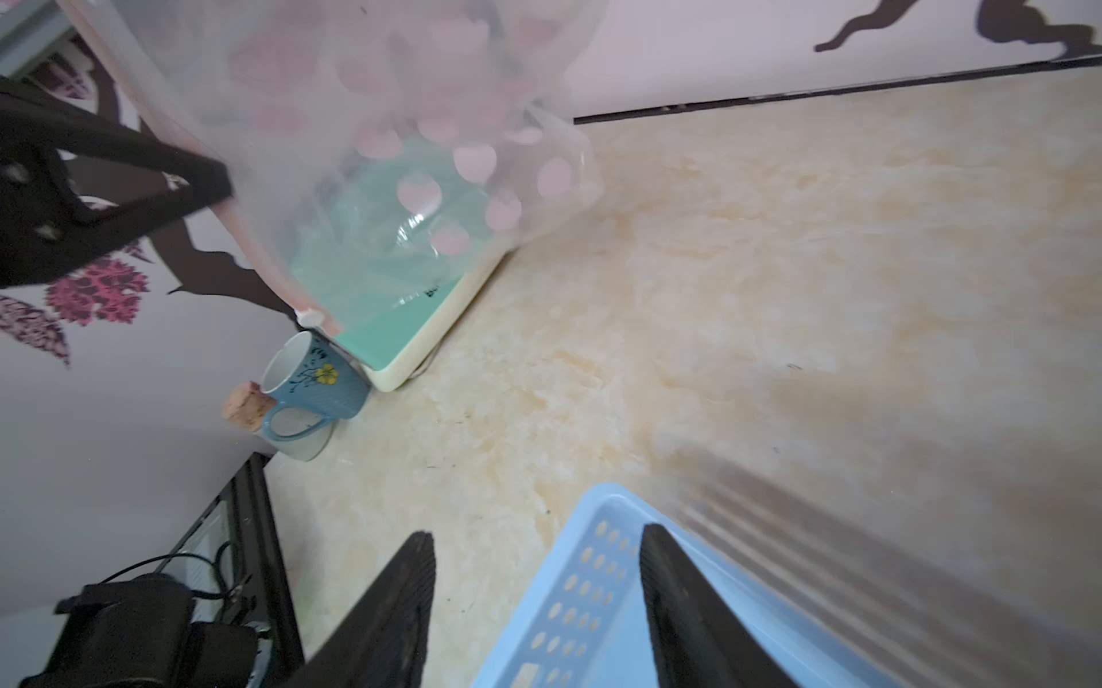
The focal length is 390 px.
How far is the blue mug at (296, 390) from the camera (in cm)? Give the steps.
True span ~ 10.2 cm
Edges: (269, 364), (330, 423)
Span in pixels = sqrt((330 - 269)**2 + (423 - 364)**2) = 85 px
Depth = focal length * true span / span in pixels = 390 * 10.2 / 85 = 46.8 cm
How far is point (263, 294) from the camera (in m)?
0.563
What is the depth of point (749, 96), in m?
0.486
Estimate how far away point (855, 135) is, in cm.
35.0
